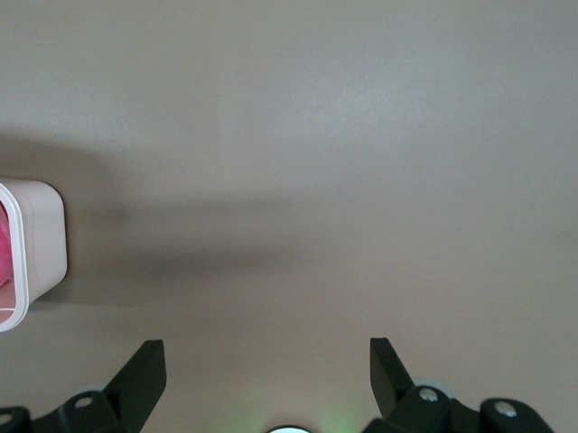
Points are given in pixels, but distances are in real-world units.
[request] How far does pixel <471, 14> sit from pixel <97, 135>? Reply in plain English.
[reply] I'd say 25.2 inches.
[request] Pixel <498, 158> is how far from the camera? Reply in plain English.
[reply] Its depth is about 22.6 inches.
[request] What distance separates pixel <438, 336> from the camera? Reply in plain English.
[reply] It's 25.1 inches away.
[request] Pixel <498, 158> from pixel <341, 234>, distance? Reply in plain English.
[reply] Estimated: 11.3 inches.
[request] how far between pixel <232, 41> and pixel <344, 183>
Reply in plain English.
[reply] My estimate is 11.6 inches.
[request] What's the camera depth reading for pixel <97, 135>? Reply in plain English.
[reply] 23.5 inches from the camera.
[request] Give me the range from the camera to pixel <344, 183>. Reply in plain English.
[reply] Approximately 23.4 inches.
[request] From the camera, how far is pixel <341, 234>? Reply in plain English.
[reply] Around 24.0 inches.
